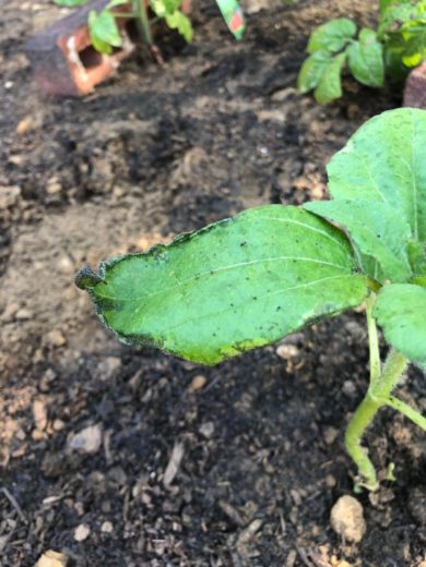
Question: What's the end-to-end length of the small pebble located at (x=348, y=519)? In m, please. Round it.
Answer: 0.02 m.

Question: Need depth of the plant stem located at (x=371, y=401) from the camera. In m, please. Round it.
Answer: 0.37 m.

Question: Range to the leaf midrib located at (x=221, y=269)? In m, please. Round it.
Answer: 0.31 m.

